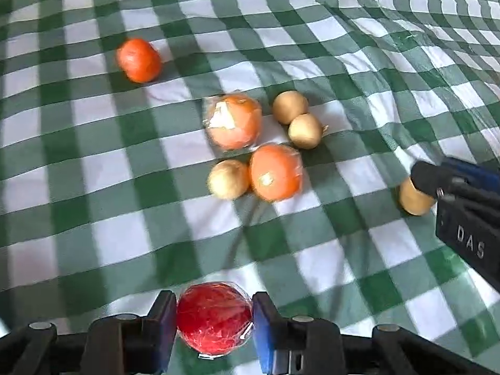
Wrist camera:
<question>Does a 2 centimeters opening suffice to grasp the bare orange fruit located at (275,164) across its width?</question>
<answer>no</answer>
